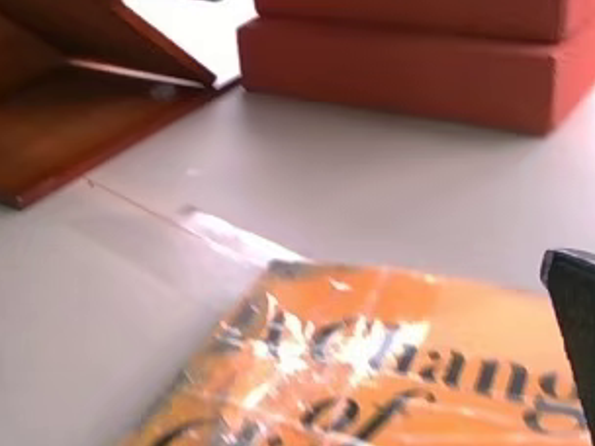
1. Report the depth difference of the spot at <98, 235> with respect to the spot at <470, 358>.
A) 0.267 m B) 0.139 m
B)
2. So how far is the spot at <470, 358> from the spot at <455, 374>?
0.010 m.
3. how far between the spot at <372, 351> and the spot at <98, 235>
A) 0.196 m B) 0.093 m
A)
4. Does the spot at <372, 351> appear deeper in the image than the spot at <592, 368>?
A) Yes B) No
A)
5. So which is further, the spot at <141, 130> or the spot at <455, 374>?
A) the spot at <455, 374> B) the spot at <141, 130>
B)
6. How far is the spot at <484, 366> from where the picture was taken?
A) 0.284 m B) 0.528 m
A)
